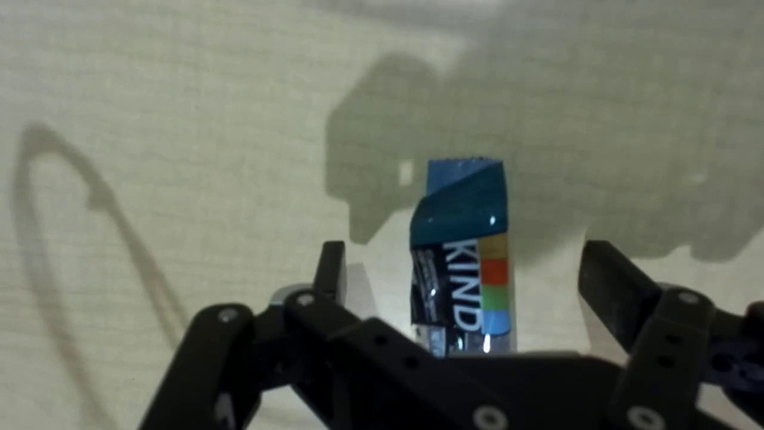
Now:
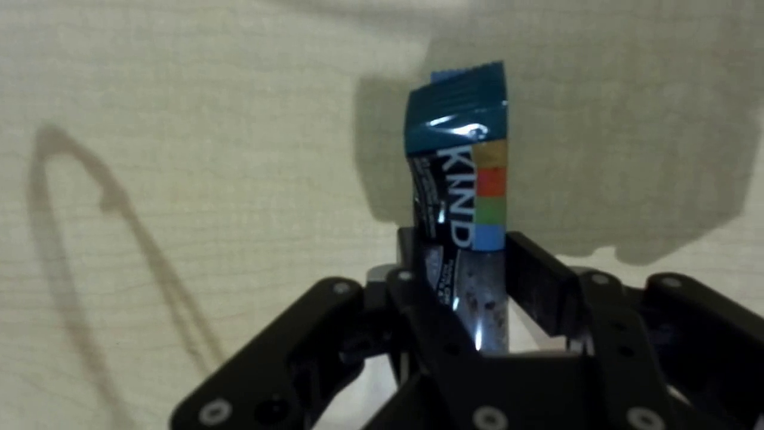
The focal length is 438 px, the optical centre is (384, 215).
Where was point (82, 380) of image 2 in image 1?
[60, 379]
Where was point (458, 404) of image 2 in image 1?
on the gripper
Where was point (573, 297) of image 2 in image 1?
on the gripper
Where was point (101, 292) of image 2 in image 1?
[86, 294]
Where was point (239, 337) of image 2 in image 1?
hidden
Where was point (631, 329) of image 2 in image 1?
on the gripper
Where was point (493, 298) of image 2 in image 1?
moved
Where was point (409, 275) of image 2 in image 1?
on the gripper
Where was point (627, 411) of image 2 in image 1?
on the gripper
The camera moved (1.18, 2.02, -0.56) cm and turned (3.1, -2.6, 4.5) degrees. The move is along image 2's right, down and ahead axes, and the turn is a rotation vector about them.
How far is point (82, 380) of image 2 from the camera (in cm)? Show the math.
Match in image 1: (60, 379)
Lens distortion: small
Corrected for the turn = (60, 379) rotated by (-3.1, 2.6, -4.5) degrees = (97, 425)
Disparity in y = 425 − 380 = 45 px
Pixels from centre = 425 − 215 = 210 px
Depth = (focal length × move down − pixels from centre × move ahead) / disparity = (438 × 2.02 − 210 × (-0.56)) / 45 = (884.76 − (-117.6)) / 45 = 1002.36 / 45 = 22.3 cm
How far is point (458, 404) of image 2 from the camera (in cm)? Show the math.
Match in image 1: it moves with the camera, so can't triangulate
Depth by eye ≈ 7.3 cm
